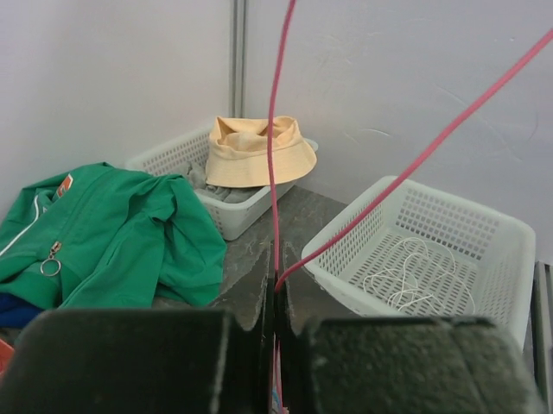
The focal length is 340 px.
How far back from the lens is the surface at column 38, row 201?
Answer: The depth is 48.2 centimetres.
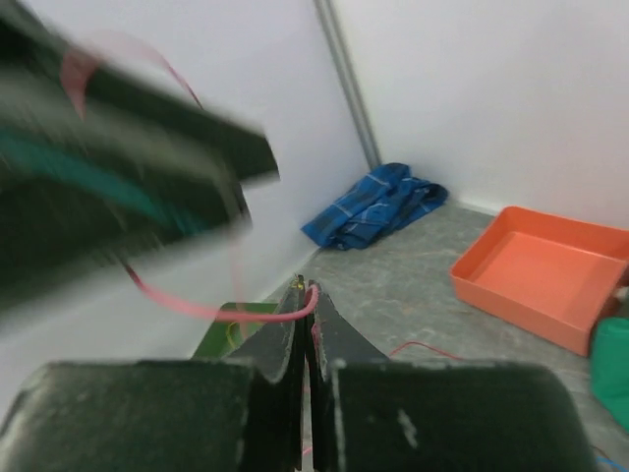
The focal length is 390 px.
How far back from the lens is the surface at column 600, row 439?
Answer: The depth is 41.7 centimetres.
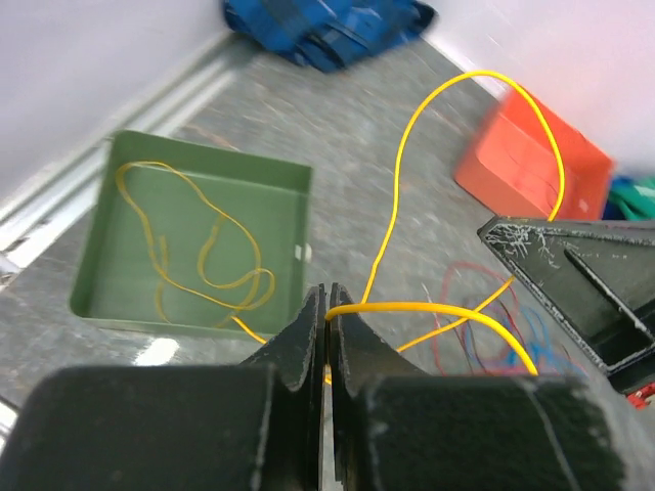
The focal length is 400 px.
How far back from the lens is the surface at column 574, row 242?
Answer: The depth is 17.4 centimetres.
